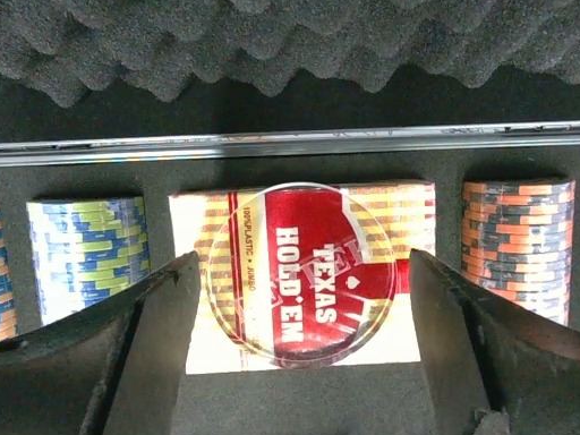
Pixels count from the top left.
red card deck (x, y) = (x=416, y=219)
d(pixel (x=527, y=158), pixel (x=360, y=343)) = 9.0 cm
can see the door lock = No
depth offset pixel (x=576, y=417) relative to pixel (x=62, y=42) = -4.5 cm
